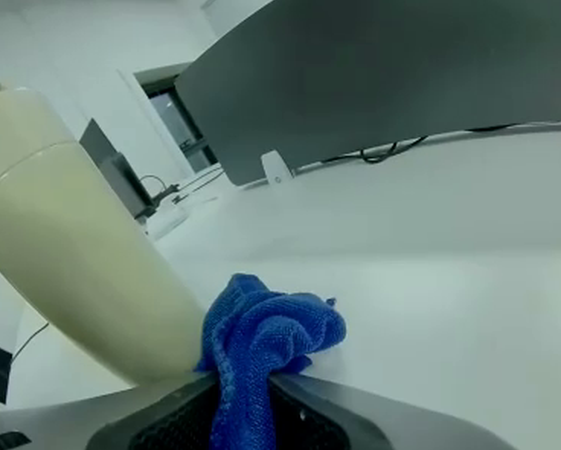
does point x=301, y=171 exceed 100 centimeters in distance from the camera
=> no
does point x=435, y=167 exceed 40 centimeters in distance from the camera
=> no
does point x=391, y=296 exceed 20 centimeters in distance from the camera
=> no
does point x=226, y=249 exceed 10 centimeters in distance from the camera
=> yes
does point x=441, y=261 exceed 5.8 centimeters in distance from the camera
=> yes
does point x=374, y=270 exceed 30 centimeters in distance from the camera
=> no
